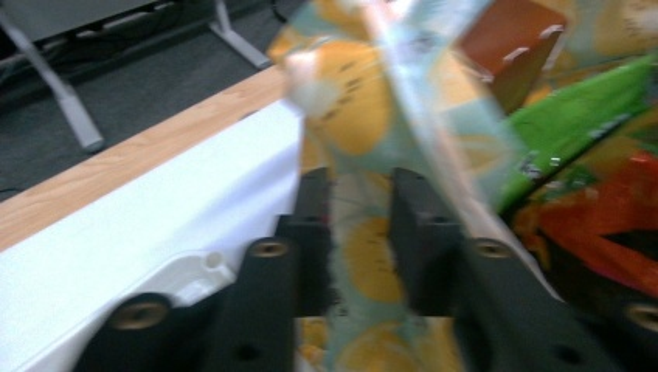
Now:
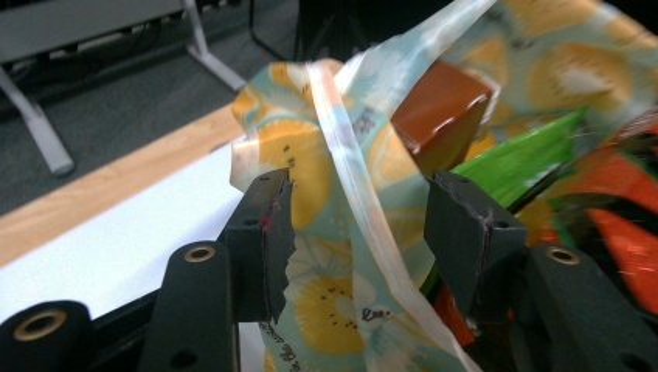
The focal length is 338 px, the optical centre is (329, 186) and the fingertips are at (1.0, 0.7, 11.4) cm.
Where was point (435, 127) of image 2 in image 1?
[508, 56]
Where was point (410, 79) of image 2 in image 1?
[478, 1]
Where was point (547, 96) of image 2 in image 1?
[621, 37]
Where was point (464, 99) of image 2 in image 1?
[539, 29]
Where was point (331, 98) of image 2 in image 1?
[388, 17]
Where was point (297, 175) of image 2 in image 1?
[354, 101]
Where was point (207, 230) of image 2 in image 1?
[247, 186]
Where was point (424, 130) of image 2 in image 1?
[495, 59]
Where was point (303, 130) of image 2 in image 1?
[359, 51]
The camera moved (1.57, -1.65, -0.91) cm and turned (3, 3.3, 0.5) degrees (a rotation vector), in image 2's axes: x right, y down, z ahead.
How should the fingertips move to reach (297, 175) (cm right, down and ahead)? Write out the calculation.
Match in image 1: (354, 101)
Lens distortion: small
Without the rotation = (354, 101) rotated by (-3, -3.3, -0.5) degrees = (334, 120)
Disparity in y = 120 − 175 = -55 px
Pixels from centre = 120 − 186 = -66 px
Depth = (focal length × move down − pixels from centre × move ahead) / disparity = (338 × (-1.65) − (-66) × (-0.91)) / (-55) = (-557.7 − 60.06) / (-55) = -617.76 / (-55) = 11.2 cm
Right of the camera = (x − centre x) × depth / focal length = (297 − 329) × 11.2 / 338 = -1.1 cm
Down from the camera = (y − centre y) × depth / focal length = (175 − 186) × 11.2 / 338 = -0.4 cm
Offset = (right, down, depth) − fingertips = (-1.1, -0.4, 11.2) − (1.0, 0.7, 11.4) = (-2.1, -1.1, -0.2) cm
Would the fingertips close on that exact spot? maybe
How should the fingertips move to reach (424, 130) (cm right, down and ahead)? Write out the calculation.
Match in image 1: (495, 59)
Lens distortion: small
Without the rotation = (495, 59) rotated by (-3, -3.3, -0.5) degrees = (468, 80)
Disparity in y = 80 − 130 = -50 px
Pixels from centre = 80 − 186 = -106 px
Depth = (focal length × move down − pixels from centre × move ahead) / disparity = (338 × (-1.65) − (-106) × (-0.91)) / (-50) = (-557.7 − 96.46) / (-50) = -654.16 / (-50) = 13.1 cm
Right of the camera = (x − centre x) × depth / focal length = (424 − 329) × 13.1 / 338 = 3.7 cm
Down from the camera = (y − centre y) × depth / focal length = (130 − 186) × 13.1 / 338 = -2.2 cm
Offset = (right, down, depth) − fingertips = (3.7, -2.2, 13.1) − (1.0, 0.7, 11.4) = (2.7, -2.9, 1.7) cm
Would the fingertips close on that exact spot? no
